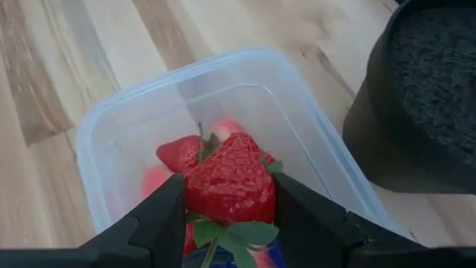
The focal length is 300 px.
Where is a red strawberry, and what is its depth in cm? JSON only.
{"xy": [230, 187], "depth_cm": 9.1}
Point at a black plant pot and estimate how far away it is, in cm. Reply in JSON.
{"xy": [408, 163], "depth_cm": 16.6}
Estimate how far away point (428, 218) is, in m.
0.215
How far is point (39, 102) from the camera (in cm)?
25.9
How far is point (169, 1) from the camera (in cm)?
29.7
